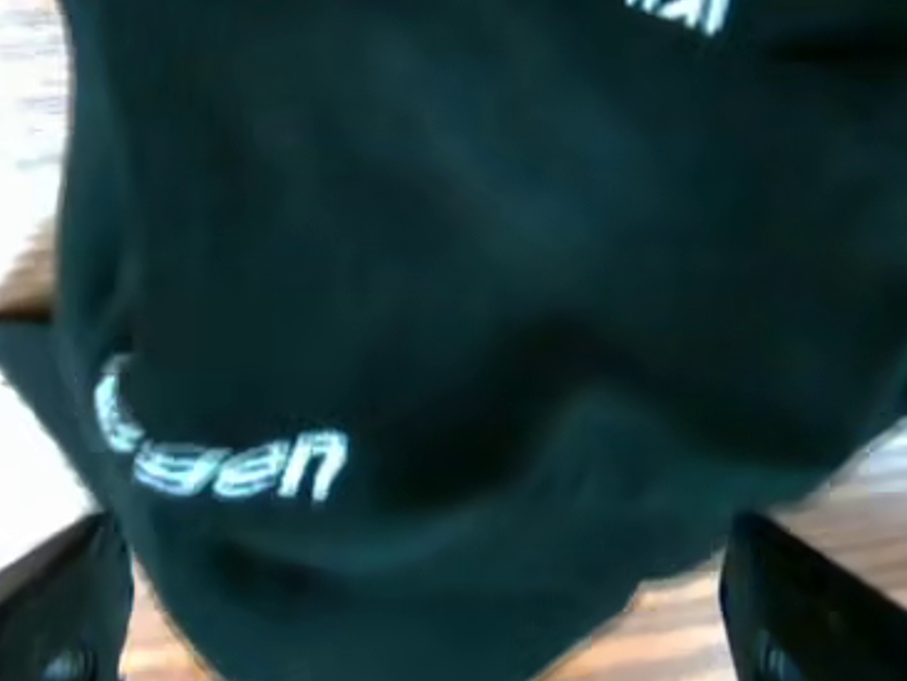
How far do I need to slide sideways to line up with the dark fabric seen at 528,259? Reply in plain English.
It comes to 0.8 inches right.

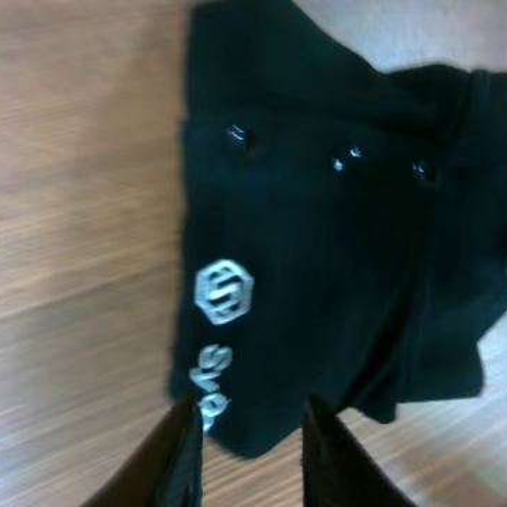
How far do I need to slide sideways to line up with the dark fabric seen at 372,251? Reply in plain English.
It comes to 2.6 inches right.

